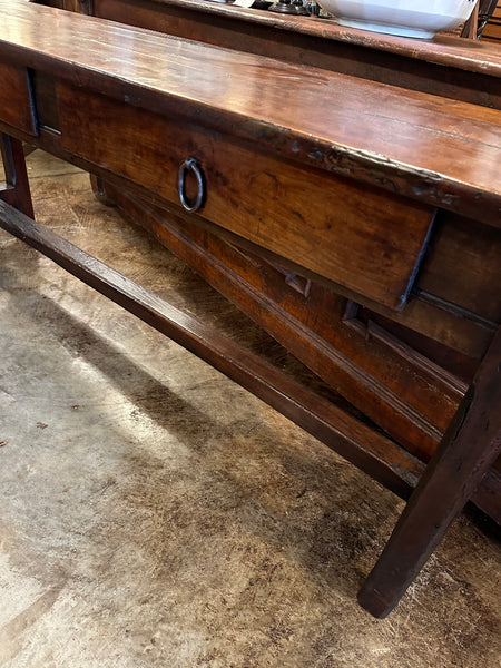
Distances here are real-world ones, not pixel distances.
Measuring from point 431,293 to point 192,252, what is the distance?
1.47 m

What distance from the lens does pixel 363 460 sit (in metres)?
1.00

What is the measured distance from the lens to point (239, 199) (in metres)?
0.74

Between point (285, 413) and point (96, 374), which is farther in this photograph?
point (96, 374)

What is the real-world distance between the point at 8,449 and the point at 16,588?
38cm

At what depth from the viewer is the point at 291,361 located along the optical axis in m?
1.70

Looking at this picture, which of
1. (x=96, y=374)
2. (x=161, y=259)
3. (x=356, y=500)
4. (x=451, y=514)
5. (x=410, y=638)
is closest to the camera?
(x=451, y=514)

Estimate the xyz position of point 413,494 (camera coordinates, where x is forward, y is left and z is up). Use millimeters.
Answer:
(853, -273, -269)

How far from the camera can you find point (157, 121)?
80cm

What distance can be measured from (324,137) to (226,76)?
0.38 m

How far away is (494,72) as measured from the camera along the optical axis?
97 centimetres

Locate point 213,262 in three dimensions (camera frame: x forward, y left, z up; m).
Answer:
(1.88, 0.14, 0.27)

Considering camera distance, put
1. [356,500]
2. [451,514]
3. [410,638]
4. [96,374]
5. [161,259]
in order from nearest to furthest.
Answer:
[451,514] → [410,638] → [356,500] → [96,374] → [161,259]

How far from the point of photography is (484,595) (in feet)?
3.49

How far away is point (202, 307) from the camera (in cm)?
191

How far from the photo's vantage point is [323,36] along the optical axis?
46.5 inches

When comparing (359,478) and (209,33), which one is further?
(209,33)

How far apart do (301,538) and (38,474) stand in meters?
0.63

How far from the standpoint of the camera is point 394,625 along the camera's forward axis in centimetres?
99

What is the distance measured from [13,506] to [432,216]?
3.43ft

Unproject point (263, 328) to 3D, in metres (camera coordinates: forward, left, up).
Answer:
(1.75, -0.04, 0.02)

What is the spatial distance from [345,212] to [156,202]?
0.39 meters

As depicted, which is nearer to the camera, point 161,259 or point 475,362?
point 475,362
